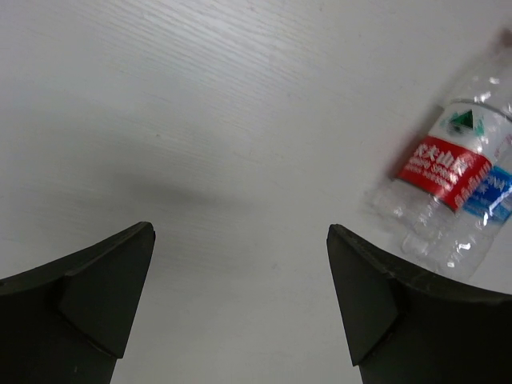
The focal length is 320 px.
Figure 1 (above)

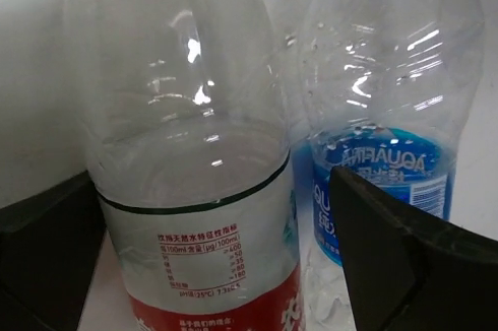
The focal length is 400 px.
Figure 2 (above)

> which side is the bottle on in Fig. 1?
right
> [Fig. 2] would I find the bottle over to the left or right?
left
